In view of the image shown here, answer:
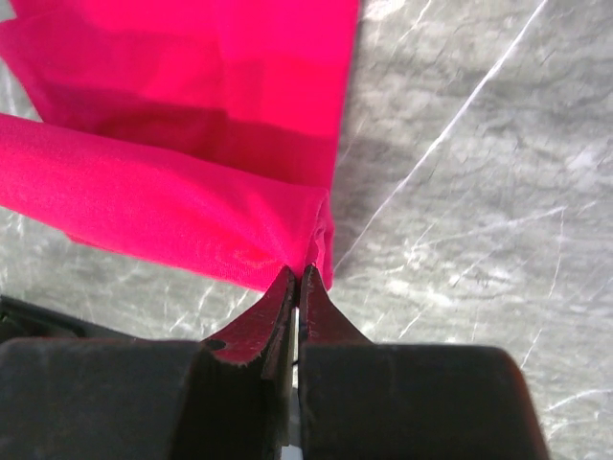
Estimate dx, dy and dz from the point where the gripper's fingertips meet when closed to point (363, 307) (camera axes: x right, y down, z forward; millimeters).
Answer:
(45, 45, 156)

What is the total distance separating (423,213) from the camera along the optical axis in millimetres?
244

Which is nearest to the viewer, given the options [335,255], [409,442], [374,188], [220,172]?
[409,442]

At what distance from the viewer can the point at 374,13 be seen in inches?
7.46

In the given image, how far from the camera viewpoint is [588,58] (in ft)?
0.576

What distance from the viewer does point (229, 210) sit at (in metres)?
0.145

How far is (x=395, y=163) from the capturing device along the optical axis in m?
0.230

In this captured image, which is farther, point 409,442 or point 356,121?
point 356,121

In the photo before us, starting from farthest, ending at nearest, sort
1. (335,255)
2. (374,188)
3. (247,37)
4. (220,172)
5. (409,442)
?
(335,255)
(374,188)
(247,37)
(220,172)
(409,442)

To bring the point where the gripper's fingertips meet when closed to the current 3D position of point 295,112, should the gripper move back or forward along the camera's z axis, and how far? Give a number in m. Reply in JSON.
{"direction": "forward", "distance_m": 0.068}

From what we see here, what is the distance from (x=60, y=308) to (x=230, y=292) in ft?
0.821

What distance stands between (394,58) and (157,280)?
0.288 meters

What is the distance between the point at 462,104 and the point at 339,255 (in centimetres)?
13.3

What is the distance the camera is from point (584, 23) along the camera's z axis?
0.555 feet

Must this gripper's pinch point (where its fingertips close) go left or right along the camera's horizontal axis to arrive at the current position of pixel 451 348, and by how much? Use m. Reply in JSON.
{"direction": "right", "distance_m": 0.018}

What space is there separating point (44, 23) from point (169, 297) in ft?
0.790

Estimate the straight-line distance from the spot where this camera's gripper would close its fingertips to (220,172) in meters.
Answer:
0.052

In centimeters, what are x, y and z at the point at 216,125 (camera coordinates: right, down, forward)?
(-6.1, -6.5, 23.5)

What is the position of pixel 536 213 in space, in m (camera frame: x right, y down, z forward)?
(0.133, -0.009, 0.223)

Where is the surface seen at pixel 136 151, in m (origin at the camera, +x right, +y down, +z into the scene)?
(-0.076, -0.033, 0.159)

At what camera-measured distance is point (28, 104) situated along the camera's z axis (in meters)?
0.283

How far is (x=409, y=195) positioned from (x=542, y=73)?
95 mm

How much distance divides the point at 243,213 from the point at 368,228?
135mm

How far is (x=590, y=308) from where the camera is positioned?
0.817 ft

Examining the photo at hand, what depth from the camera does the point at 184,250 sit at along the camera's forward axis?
15.4 centimetres

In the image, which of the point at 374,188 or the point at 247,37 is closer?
the point at 247,37

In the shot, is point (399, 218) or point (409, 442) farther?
point (399, 218)
